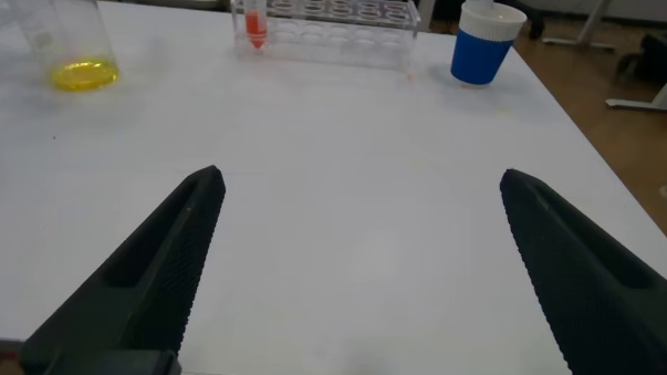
rack pixel - [339, 12]
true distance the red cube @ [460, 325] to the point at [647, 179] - not in the image
